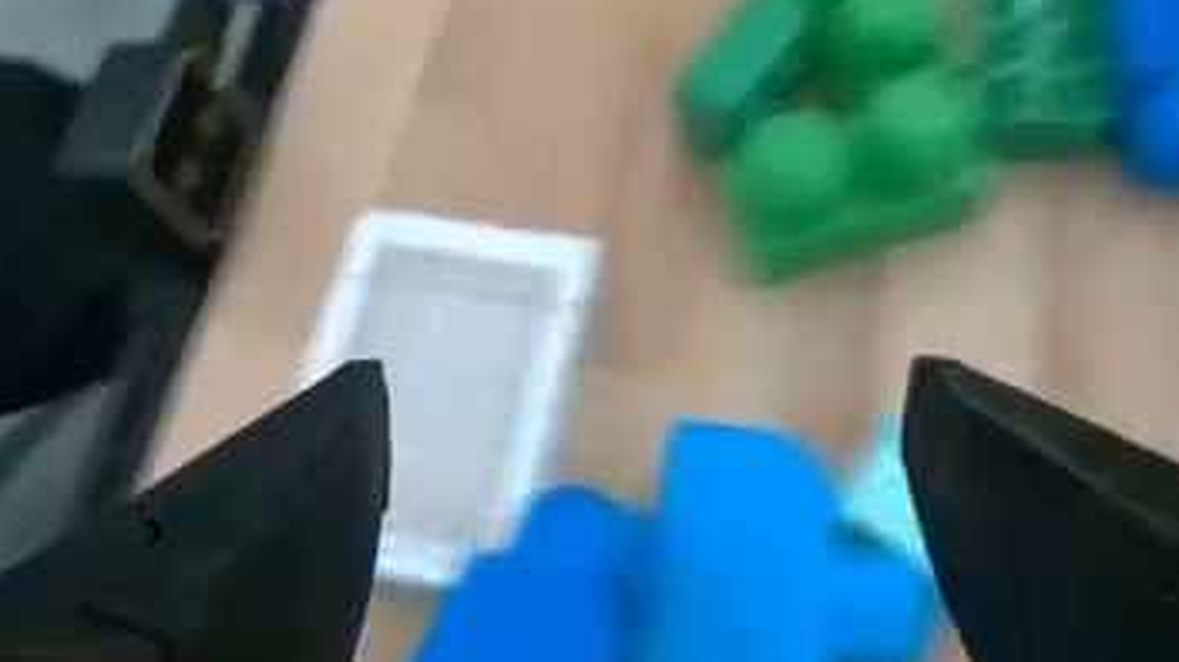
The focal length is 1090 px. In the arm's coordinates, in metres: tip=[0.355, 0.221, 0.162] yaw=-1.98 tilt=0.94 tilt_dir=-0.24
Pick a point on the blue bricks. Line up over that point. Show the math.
Blue bricks: at (619, 619)
Where the gripper would land: (730, 647)
Offset right in the picture: about -0.019 m
Offset up in the picture: about 0.001 m
Picture right, in the arm's axes = (cos(yaw), sin(yaw)) = (cos(-1.98), sin(-1.98)) = (-0.398, -0.917)
Picture up, in the arm's axes = (-sin(yaw), cos(yaw)) = (0.917, -0.398)
Move = offset right * picture right + offset up * picture up = -0.019 * (-0.398, -0.917) + 0.001 * (0.917, -0.398) = (0.008, 0.017) m
Target = tip + move = (0.355, 0.221) + (0.008, 0.017) = (0.363, 0.238) m
Length of the move = sqrt(0.008^2 + 0.017^2) = 0.019 m
Lined up already (within 0.02 m)? 0.019 < 0.02, so yes
